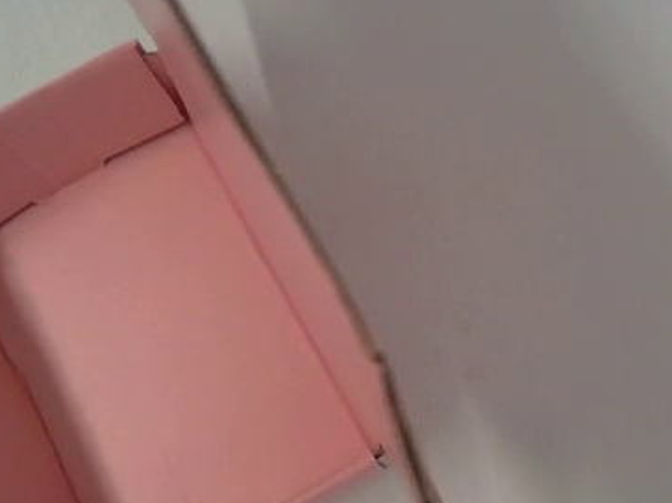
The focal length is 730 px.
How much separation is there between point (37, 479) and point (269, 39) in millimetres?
173

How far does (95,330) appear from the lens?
0.26 m

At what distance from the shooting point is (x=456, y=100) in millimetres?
259

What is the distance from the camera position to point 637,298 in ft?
0.75

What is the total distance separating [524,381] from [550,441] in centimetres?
2.0

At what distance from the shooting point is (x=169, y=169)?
270mm

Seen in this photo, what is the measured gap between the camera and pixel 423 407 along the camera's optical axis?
0.756 feet

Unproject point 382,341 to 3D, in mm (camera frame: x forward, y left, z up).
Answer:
(239, -16, -30)

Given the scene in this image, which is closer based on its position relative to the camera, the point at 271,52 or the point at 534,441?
the point at 534,441

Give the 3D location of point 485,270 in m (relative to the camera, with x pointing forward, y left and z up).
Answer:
(0.240, -0.051, -0.007)

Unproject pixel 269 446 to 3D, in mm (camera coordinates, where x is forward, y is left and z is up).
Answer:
(235, 21, -64)

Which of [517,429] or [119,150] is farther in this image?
[119,150]

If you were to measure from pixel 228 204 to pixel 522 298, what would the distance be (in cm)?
10.8

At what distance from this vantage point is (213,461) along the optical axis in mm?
237

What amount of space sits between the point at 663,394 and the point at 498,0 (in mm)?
153

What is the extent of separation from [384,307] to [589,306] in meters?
0.07

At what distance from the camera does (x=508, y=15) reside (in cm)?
26.5

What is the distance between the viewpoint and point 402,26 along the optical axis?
0.27m

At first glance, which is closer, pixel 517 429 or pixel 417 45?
pixel 517 429

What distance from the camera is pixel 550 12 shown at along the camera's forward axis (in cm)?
26.3

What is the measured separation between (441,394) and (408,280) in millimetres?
40
